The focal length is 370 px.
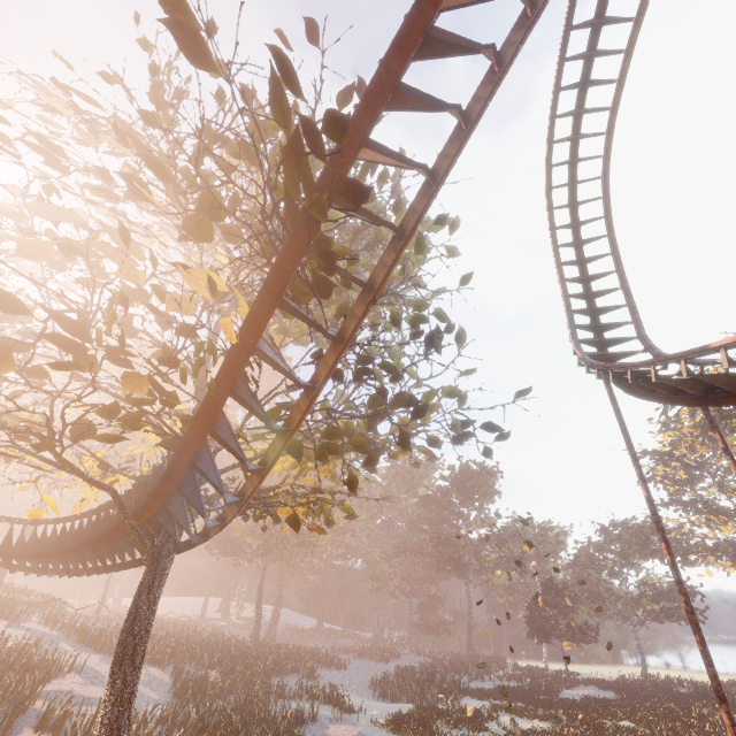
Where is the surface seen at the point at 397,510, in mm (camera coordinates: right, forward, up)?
(6206, 77875, -30055)

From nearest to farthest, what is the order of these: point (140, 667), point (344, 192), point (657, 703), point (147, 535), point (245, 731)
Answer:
point (344, 192)
point (140, 667)
point (147, 535)
point (245, 731)
point (657, 703)

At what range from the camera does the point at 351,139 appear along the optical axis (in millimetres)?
5344

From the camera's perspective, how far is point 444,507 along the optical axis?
57562mm

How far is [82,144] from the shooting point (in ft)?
32.0

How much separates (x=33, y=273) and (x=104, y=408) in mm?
4494

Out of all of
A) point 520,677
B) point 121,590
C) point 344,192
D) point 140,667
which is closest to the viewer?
point 344,192

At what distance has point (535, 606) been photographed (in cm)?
4000

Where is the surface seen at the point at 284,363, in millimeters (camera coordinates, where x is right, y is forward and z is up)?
(-1386, 6117, 67)

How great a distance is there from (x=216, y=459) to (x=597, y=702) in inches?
1733

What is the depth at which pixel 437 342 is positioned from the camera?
706cm

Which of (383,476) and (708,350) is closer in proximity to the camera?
(708,350)

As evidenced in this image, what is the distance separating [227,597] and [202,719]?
214 ft

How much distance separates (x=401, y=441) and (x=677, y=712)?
3621 centimetres

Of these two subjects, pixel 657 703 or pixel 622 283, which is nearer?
pixel 622 283

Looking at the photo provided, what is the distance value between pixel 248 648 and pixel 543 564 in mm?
47465

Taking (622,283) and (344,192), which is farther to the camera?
(622,283)

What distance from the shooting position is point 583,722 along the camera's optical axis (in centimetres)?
2261

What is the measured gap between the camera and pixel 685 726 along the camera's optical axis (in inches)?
895

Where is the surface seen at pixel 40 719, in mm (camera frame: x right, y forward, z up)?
(-11148, 12539, -11971)

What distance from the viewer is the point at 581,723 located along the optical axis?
913 inches

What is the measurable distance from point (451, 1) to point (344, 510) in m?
13.9

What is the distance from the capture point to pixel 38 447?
20.8ft
